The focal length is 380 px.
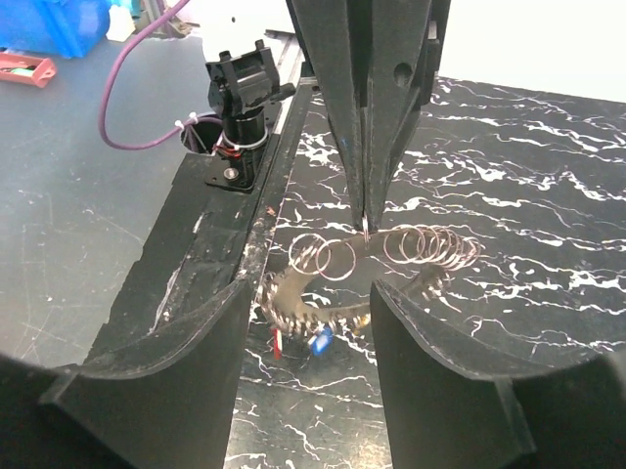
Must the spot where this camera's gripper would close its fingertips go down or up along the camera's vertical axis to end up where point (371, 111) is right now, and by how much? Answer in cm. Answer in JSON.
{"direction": "up", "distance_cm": 7.7}

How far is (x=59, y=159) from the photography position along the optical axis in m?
0.550

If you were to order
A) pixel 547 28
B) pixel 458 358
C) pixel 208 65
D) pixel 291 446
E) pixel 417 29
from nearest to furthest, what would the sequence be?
pixel 458 358 < pixel 417 29 < pixel 291 446 < pixel 208 65 < pixel 547 28

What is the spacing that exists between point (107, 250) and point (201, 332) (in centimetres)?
43.9

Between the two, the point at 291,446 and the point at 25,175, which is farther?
the point at 25,175

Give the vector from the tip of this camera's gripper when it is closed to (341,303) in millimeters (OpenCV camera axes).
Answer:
(34, 55, 292)

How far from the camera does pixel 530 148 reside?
60.4cm

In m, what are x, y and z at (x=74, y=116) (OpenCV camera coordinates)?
(-0.379, -0.193, 0.603)

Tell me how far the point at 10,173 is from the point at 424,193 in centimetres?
58.4

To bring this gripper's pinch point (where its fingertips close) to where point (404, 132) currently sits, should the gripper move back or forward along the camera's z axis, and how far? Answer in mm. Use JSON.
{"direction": "forward", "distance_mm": 44}

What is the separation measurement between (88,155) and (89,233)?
0.474 ft

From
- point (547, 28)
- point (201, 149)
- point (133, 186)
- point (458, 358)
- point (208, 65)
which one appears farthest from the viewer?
point (547, 28)

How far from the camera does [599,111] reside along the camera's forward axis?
2.186ft

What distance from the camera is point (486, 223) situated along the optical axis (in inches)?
20.30

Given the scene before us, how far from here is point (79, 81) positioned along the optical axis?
0.654m

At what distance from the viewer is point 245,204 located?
521mm

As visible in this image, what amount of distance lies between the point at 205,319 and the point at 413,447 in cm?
5.9

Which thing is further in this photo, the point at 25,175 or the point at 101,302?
the point at 25,175

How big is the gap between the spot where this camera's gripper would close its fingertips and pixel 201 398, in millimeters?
71

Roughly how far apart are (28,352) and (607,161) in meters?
0.820

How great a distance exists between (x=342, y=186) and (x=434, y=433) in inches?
19.09

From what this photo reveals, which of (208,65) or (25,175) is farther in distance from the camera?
(25,175)

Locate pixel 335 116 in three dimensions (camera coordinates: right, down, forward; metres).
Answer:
(0.010, -0.057, 0.180)

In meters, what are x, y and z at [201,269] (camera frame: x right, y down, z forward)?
(-0.135, 0.037, 0.461)

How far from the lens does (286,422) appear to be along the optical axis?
1.209 feet

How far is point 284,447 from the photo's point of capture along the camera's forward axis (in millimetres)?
357

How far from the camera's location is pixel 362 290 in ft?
1.478
